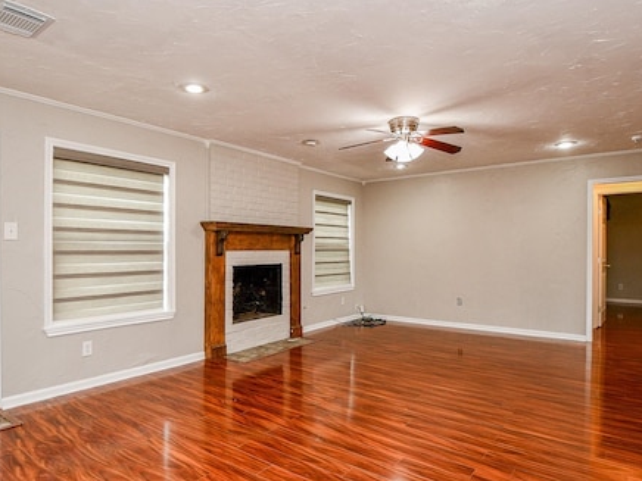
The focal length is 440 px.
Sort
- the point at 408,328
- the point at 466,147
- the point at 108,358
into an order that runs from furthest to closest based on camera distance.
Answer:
the point at 408,328 → the point at 466,147 → the point at 108,358

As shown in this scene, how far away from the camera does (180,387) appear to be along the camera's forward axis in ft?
12.9

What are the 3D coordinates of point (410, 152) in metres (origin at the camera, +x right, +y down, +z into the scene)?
(0.78, -0.78, 3.89)

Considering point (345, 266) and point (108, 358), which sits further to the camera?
point (345, 266)

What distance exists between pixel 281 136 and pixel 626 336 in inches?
216

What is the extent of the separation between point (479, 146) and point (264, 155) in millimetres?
2661

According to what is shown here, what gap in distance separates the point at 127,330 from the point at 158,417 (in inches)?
49.6

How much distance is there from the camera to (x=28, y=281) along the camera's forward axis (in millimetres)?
3518

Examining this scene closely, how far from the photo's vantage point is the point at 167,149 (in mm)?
4572

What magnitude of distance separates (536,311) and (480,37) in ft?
15.7

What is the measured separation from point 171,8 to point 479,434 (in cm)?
317

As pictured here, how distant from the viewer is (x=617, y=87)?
11.0ft

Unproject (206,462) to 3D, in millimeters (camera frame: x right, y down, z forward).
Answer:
(-669, 1301, 2565)

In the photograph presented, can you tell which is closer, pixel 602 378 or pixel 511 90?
pixel 511 90

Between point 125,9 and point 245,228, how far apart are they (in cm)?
319

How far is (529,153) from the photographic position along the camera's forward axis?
5.74 meters

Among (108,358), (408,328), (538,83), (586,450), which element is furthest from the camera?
(408,328)

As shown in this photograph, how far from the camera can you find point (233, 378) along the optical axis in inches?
166

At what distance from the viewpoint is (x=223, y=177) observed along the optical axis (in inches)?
204

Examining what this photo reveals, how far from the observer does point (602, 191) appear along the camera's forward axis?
20.9ft

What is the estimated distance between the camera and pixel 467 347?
554cm

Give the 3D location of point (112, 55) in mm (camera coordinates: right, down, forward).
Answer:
(-1322, -1175, 2779)

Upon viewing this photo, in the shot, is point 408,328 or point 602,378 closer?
point 602,378
